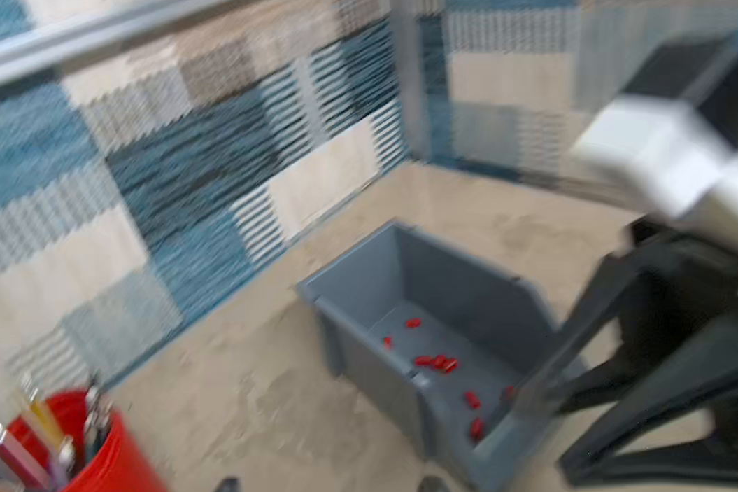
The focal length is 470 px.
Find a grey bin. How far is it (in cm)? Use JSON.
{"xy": [401, 276], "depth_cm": 62.0}
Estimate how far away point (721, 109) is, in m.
0.14
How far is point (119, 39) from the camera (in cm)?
54.9
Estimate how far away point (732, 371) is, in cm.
15.3
